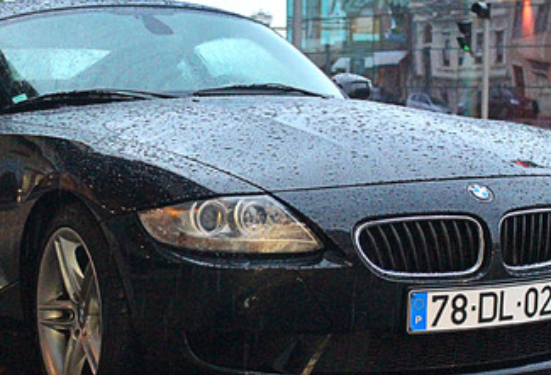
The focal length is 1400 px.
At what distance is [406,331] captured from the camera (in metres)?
4.04

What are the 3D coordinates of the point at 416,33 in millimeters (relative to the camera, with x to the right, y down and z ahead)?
(5500, -6028, 54725)

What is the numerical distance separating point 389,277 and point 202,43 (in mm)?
1947

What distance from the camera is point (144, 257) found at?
13.2 feet

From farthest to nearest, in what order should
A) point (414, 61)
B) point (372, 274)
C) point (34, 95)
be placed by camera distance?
point (414, 61) → point (34, 95) → point (372, 274)

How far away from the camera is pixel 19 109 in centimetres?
515

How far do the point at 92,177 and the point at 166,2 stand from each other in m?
1.97

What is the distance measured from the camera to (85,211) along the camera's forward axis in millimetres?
4303

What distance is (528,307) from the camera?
4.23m

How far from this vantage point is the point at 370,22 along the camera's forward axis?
56.8m

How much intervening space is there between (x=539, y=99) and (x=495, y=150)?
46.0 metres

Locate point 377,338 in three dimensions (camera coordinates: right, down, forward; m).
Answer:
(0.30, 0.44, 4.07)

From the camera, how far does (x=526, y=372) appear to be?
4315 mm

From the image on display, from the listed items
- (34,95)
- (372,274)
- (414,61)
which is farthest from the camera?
(414,61)

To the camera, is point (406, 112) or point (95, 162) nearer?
point (95, 162)

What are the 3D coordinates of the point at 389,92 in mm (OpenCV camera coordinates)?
(4534, -3788, 55844)

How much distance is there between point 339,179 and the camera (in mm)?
4168

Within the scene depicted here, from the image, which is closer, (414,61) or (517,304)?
(517,304)

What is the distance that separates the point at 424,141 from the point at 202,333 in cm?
106

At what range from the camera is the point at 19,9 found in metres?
5.77

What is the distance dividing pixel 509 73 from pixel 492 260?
4776 centimetres

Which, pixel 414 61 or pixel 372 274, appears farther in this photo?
pixel 414 61

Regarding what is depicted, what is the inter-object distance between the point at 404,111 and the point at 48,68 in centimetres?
136
